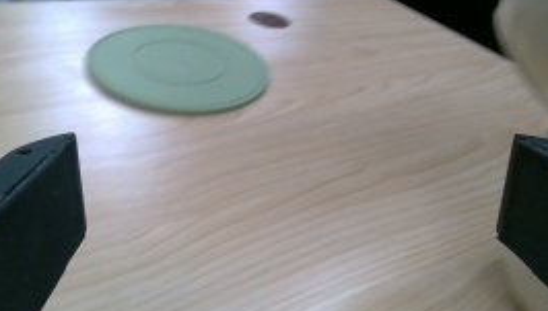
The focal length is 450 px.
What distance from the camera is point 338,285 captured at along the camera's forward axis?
9.51 inches

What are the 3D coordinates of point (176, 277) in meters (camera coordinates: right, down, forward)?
(-0.049, 0.060, 0.225)

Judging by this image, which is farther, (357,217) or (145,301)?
(357,217)

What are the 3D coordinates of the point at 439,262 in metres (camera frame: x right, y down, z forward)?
(0.096, 0.062, 0.268)

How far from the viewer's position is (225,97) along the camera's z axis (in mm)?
356

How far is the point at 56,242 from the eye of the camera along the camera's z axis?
81 millimetres

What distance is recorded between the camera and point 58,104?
316mm

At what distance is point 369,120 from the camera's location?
0.380m

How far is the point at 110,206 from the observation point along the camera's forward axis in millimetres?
251

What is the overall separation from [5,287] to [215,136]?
0.258m

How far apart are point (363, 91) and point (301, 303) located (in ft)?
0.796

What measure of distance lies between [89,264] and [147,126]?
0.121m

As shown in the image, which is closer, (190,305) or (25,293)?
(25,293)

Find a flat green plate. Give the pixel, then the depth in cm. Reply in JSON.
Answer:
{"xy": [180, 68], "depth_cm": 38.0}

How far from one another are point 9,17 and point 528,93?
0.535 meters

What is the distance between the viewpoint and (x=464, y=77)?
49.1 cm

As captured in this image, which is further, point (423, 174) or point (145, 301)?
point (423, 174)

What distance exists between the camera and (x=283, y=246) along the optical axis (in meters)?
0.255
